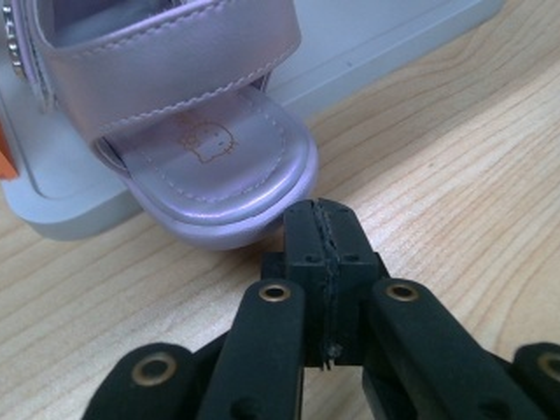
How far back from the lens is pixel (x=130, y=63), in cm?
Pixel (x=130, y=63) sits 6.1 centimeters from the camera.
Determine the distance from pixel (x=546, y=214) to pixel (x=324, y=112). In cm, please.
The straight-line distance between pixel (x=546, y=214) and pixel (x=324, y=112) is 8.6 centimeters.
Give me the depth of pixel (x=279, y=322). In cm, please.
Relative to the camera, pixel (x=279, y=322) sits at a depth of 6.2 centimeters.
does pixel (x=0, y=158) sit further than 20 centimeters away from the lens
No
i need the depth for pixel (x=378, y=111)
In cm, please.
From the lens, pixel (x=378, y=111) is about 15.2 centimeters away.
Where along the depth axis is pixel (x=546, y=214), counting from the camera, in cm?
Measured from the camera, pixel (x=546, y=214) is 12.4 centimeters away.
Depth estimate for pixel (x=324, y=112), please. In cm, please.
Seen from the camera, pixel (x=324, y=112) lies at a depth of 15.4 centimeters.
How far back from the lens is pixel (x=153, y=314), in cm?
From the lens, pixel (x=153, y=314) is about 11.5 centimeters away.
